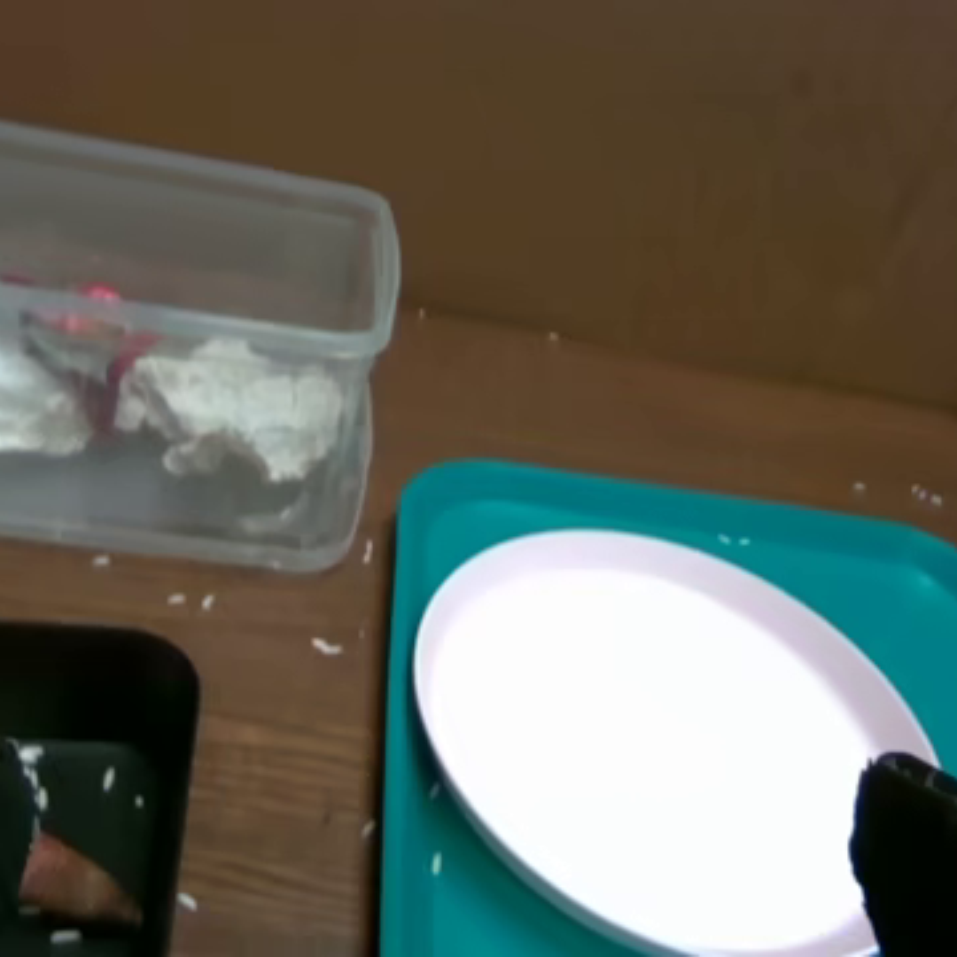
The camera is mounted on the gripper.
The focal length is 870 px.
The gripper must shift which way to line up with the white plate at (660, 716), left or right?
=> right
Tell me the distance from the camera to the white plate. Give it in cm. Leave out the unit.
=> 31.7
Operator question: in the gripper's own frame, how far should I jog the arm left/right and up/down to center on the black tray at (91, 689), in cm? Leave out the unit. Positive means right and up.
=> (-10.4, -9.5)
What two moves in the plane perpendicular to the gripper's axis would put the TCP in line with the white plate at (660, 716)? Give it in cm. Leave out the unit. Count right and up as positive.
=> (7.9, -14.5)
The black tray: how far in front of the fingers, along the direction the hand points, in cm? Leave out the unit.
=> 13.0
